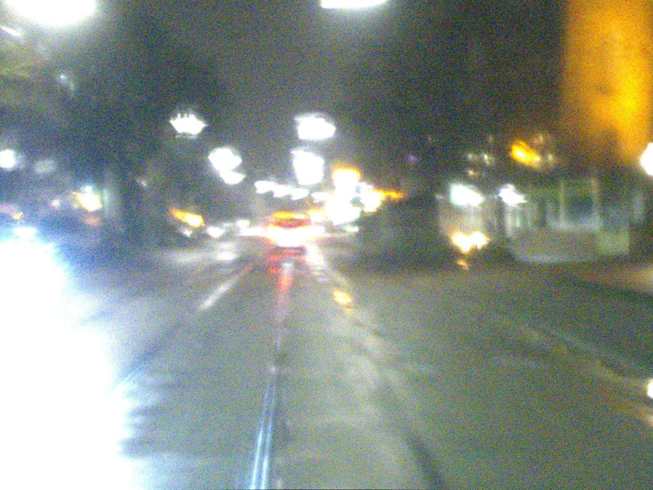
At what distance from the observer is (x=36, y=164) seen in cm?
4613

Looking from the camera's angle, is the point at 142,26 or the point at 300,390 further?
the point at 142,26

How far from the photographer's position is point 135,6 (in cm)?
6786

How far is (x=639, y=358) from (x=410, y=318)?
259 inches

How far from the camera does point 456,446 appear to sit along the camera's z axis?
380 inches

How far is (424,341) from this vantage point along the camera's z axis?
17564 millimetres

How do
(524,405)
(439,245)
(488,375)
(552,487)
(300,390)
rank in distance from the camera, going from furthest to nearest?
(439,245)
(488,375)
(300,390)
(524,405)
(552,487)

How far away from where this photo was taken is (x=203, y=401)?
11.6 meters

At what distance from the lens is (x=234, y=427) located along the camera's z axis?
33.2ft

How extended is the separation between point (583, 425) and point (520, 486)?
2902 mm

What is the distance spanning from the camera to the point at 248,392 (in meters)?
12.2

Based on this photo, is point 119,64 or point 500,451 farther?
point 119,64

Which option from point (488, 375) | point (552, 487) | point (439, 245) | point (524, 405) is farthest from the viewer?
point (439, 245)

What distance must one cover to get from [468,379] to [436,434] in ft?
11.6

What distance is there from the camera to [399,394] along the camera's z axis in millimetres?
12120

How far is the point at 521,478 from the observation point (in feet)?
26.9

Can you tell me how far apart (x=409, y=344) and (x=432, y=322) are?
3267 millimetres

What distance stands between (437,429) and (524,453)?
135 cm

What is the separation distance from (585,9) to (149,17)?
24.5 m

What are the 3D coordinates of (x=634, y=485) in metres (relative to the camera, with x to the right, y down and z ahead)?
(1.82, 1.41, 8.26)

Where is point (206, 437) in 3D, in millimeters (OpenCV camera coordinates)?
(-855, 1358, 9942)

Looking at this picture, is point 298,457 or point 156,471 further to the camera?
point 298,457

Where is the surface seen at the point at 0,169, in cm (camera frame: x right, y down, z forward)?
(-1072, -248, 4588)
